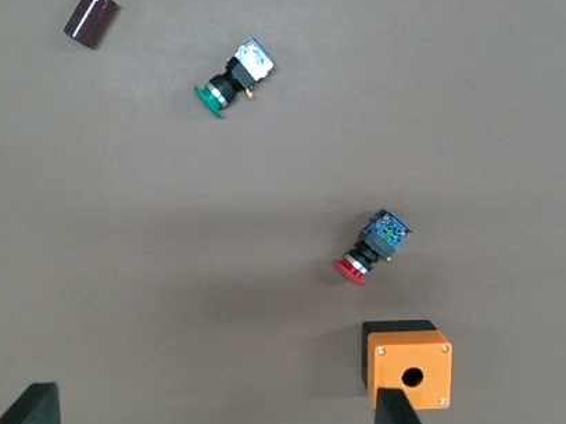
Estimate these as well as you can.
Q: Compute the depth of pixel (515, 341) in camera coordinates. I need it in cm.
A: 60.9
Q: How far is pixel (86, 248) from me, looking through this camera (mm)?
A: 564
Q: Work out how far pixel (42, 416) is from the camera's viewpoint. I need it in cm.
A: 13.7
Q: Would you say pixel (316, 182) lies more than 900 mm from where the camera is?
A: no
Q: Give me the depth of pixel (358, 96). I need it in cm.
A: 55.0
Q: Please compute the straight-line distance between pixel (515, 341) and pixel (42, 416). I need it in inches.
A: 22.8
